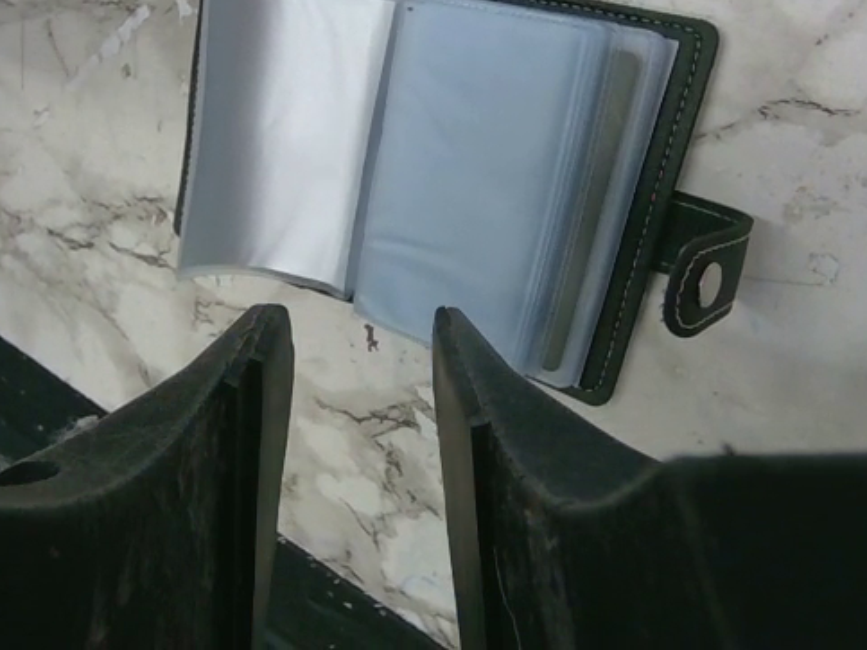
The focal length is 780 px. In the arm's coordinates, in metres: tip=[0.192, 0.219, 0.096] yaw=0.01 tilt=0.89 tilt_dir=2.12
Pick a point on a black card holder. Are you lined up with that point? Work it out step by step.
Black card holder: pixel (691, 246)
Spot straight below the gripper: (505, 264)
Gap right in the picture ≈ 0.051 m
Gap up in the picture ≈ 0.012 m
Picture right, in the arm's axes = (cos(yaw), sin(yaw)) = (cos(0.01), sin(0.01)) = (1.000, 0.010)
Picture up, in the arm's axes = (-sin(yaw), cos(yaw)) = (-0.010, 1.000)
Move = gap right · picture right + gap up · picture up = 0.051 · (1.000, 0.010) + 0.012 · (-0.010, 1.000) = (0.051, 0.013) m
Target = tip + move = (0.192, 0.219) + (0.051, 0.013) = (0.243, 0.232) m
Distance to move = √(0.051² + 0.013²) = 0.053 m
Lined up (within 0.02 m)? 0.053 ≥ 0.02, so no
